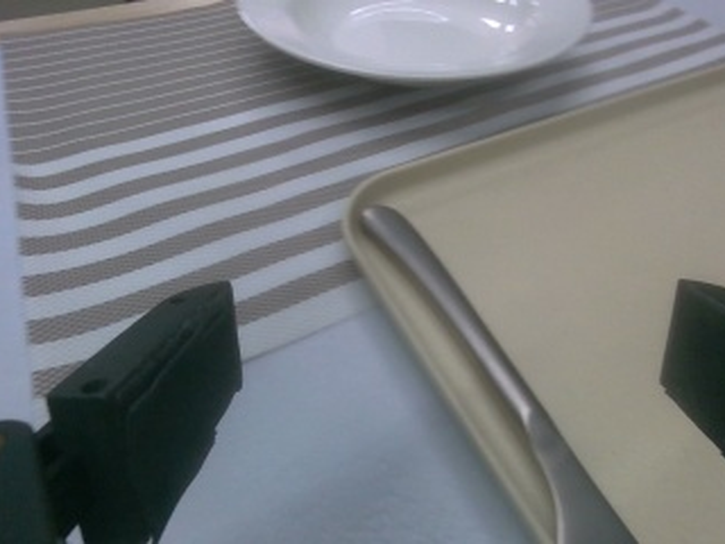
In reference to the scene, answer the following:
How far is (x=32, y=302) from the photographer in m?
0.19

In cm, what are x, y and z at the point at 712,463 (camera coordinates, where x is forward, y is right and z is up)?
(14.5, 11.0, -6.1)

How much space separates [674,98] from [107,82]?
32.4 cm

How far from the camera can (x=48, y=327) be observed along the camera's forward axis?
0.604 ft

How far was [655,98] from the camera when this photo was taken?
261 millimetres

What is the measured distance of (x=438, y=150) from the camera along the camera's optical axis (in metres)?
0.25

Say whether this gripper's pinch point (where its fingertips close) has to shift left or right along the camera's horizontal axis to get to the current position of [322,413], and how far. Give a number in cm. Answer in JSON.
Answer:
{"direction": "left", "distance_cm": 3.2}

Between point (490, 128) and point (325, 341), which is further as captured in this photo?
point (490, 128)

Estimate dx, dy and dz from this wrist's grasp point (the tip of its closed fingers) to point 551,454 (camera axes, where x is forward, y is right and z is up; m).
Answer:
(0.036, 0.040, -0.049)

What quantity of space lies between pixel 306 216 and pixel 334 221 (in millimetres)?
12

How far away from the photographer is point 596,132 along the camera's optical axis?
9.80 inches

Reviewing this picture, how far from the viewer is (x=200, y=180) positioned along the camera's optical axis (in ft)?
0.77

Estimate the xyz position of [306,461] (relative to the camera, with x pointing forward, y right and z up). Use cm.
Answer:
(15.2, -1.7, -5.8)

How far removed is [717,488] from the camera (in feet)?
0.46

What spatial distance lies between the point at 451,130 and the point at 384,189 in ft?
0.23

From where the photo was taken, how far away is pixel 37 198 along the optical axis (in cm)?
22.9

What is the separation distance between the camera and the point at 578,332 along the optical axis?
17.6cm

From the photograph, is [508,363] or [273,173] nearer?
[508,363]

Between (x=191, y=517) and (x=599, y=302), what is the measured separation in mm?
157

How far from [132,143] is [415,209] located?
14.7cm

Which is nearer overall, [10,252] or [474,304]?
[474,304]

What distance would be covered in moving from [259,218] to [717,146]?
23.8cm

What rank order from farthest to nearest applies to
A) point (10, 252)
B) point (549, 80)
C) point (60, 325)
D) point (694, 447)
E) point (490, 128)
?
point (549, 80) → point (490, 128) → point (10, 252) → point (60, 325) → point (694, 447)

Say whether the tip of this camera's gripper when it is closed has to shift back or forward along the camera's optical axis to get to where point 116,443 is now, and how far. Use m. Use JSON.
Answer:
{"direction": "back", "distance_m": 0.050}

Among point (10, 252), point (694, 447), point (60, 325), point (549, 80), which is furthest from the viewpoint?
point (549, 80)

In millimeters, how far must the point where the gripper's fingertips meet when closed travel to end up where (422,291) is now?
76

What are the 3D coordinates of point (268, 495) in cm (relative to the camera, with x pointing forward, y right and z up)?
(14.6, -2.7, -6.5)
